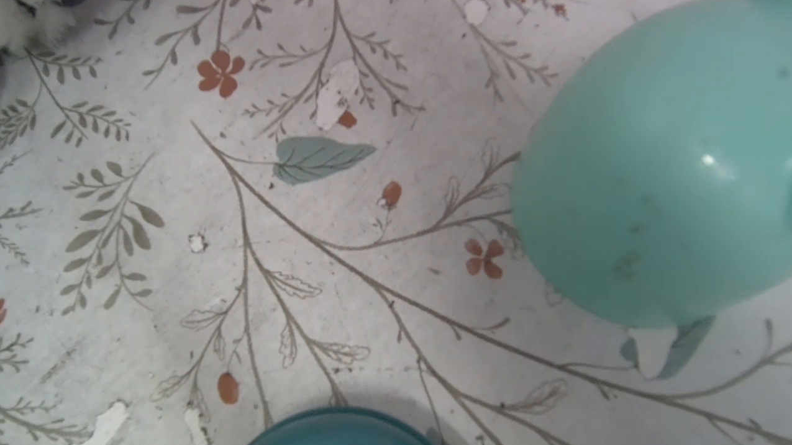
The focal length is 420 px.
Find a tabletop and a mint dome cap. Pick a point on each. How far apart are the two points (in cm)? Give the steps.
Tabletop: pixel (204, 253), depth ≈ 12.8 cm
Mint dome cap: pixel (687, 175), depth ≈ 7.9 cm
Difference in the image plane ≈ 10.8 cm
Depth difference = 12.8 − 7.9 = 4.9 cm
Straight-line distance = √(difference in the image plane² + depth difference²) = √(10.8² + 4.9²) = 11.9 cm
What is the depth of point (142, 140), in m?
0.143
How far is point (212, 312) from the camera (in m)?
0.122
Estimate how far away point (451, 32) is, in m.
0.146
